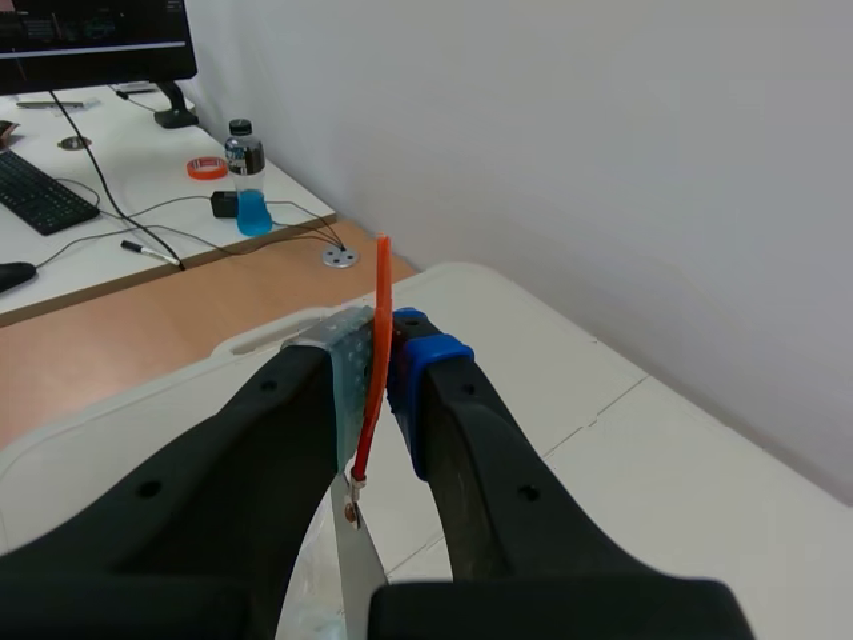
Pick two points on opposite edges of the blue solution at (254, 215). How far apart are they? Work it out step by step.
Real size: about 8.9 cm
Endpoints: (254, 190), (254, 235)
Size in the image = 235 - 190 = 45 px
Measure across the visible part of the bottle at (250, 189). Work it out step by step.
Real size: about 22.4 cm
Endpoints: (239, 119), (258, 235)
Size in the image = sqrt((258 - 239)^2 + (235 - 119)^2) = 118 px
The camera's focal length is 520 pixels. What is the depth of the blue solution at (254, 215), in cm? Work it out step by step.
Depth = focal length * real size / size in the image = 520 * 8.9 / 45 = 102.8 cm
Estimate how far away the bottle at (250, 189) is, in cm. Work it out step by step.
Depth = focal length * real size / size in the image = 520 * 22.4 / 118 = 98.7 cm
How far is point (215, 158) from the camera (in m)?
1.286
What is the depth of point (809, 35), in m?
0.445
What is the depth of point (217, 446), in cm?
7.2
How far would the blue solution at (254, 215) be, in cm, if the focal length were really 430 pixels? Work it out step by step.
Depth = focal length * real size / size in the image = 430 * 8.9 / 45 = 85.0 cm
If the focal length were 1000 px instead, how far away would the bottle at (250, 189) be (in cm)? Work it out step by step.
Depth = focal length * real size / size in the image = 1000 * 22.4 / 118 = 189.8 cm
